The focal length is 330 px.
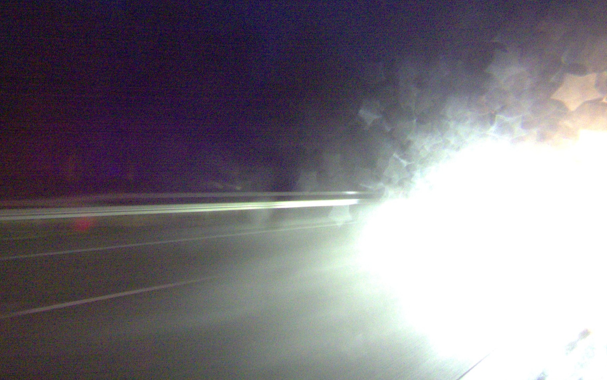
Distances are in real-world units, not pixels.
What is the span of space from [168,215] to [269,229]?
205 inches

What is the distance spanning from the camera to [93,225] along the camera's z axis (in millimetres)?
10853

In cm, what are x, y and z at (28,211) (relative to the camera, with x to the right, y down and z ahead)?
(-789, 59, 949)

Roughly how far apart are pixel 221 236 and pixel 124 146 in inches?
942

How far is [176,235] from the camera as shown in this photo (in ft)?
31.6

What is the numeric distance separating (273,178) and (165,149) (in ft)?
39.7

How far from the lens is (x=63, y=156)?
20.8 meters

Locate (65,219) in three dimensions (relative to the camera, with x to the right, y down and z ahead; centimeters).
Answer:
(-739, 87, 1028)

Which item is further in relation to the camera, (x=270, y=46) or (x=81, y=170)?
(x=81, y=170)

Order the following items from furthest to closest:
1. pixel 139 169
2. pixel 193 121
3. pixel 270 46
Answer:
pixel 193 121 > pixel 139 169 > pixel 270 46

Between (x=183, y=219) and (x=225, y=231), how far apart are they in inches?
155

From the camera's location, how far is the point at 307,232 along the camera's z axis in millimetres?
10303

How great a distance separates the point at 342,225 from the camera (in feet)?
39.9

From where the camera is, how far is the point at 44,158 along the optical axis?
20.0 m

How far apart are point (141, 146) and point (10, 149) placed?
9.22m

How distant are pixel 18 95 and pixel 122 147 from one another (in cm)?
747

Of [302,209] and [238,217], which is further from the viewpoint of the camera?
[302,209]

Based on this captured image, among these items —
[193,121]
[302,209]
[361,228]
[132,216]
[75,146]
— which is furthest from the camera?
[193,121]

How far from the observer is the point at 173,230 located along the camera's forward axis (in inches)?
416

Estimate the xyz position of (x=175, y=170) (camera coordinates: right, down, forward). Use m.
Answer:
(-11.67, -1.73, 30.10)

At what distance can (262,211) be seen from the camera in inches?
594

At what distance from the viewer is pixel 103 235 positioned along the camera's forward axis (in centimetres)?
1060

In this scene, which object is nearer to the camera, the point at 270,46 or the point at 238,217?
the point at 270,46
